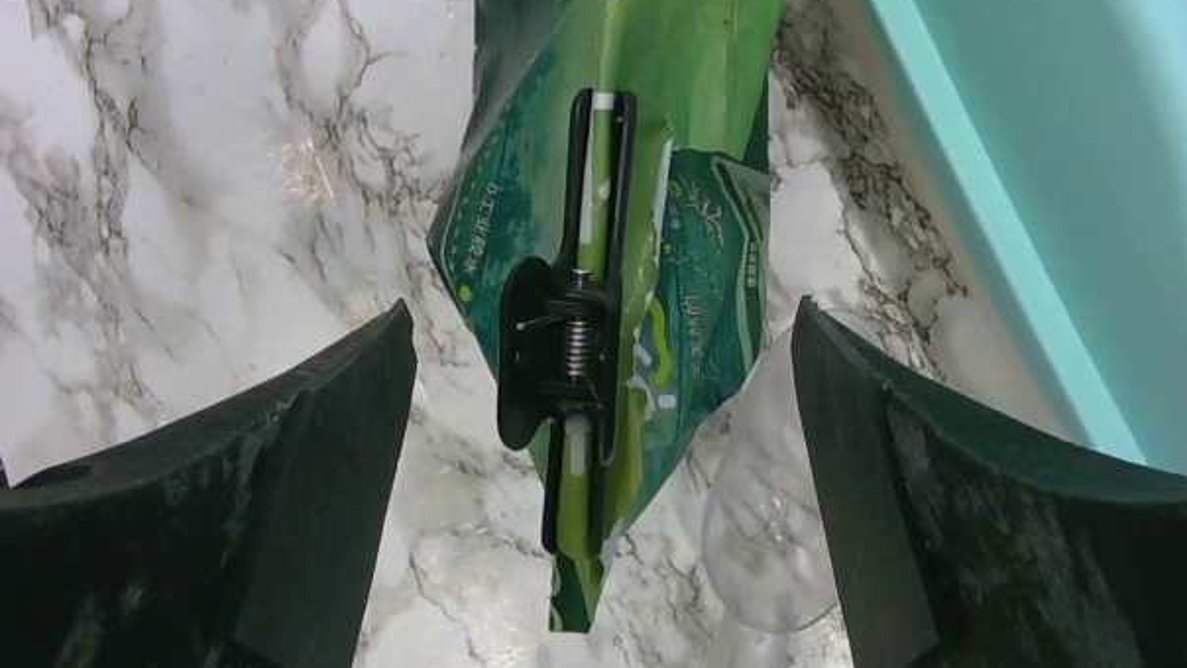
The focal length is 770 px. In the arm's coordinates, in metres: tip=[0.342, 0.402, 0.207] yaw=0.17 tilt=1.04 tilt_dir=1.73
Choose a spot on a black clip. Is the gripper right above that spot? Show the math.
Black clip: pixel (561, 311)
Going straight down, the gripper lands at: (602, 328)
Gap right in the image: about -0.009 m
Gap up in the image: about 0.003 m
Image right, in the arm's axes = (cos(yaw), sin(yaw)) = (cos(0.17), sin(0.17)) = (0.986, 0.169)
Image up, in the arm's axes = (-sin(yaw), cos(yaw)) = (-0.169, 0.986)
Move = gap right * image right + gap up * image up = -0.009 * (0.986, 0.169) + 0.003 * (-0.169, 0.986) = (-0.009, 0.001) m
New position = tip + move = (0.342, 0.402) + (-0.009, 0.001) = (0.333, 0.403) m
Distance to move = sqrt((-0.009)^2 + 0.001^2) = 0.009 m
Lined up (within 0.02 m)? 0.009 < 0.02, so yes
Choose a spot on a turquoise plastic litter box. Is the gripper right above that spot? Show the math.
Turquoise plastic litter box: pixel (1050, 85)
Going straight down, the gripper lands at: (602, 328)
Gap right in the image: about 0.123 m
Gap up in the image: about 0.069 m
Image right, in the arm's axes = (cos(yaw), sin(yaw)) = (cos(0.17), sin(0.17)) = (0.986, 0.169)
Image up, in the arm's axes = (-sin(yaw), cos(yaw)) = (-0.169, 0.986)
Move = gap right * image right + gap up * image up = 0.123 * (0.986, 0.169) + 0.069 * (-0.169, 0.986) = (0.110, 0.089) m
New position = tip + move = (0.342, 0.402) + (0.110, 0.089) = (0.452, 0.491) m
Distance to move = sqrt(0.110^2 + 0.089^2) = 0.141 m
Lined up (within 0.02 m)? 0.141 >= 0.02, so no
